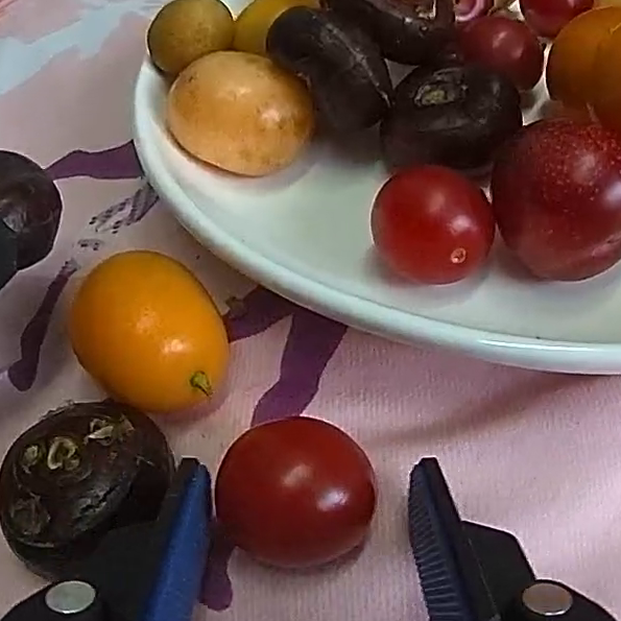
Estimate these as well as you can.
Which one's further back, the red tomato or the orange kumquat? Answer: The orange kumquat is further.
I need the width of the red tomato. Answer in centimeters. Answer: It measures about 3.0 cm.
